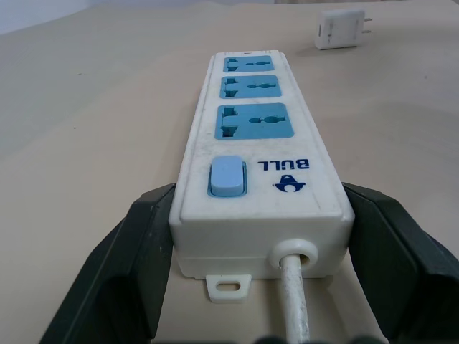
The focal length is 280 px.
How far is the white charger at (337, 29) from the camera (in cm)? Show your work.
True span ≈ 4.7 cm
Edges: (317, 30), (363, 28)
Span in the image = √((363 - 317)² + (30 - 28)²) = 46 px
Depth = focal length · true span / span in the image = 280 · 4.7 / 46 = 28.6 cm
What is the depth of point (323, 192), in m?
0.088
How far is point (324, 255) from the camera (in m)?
0.091
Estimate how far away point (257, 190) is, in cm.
9.0
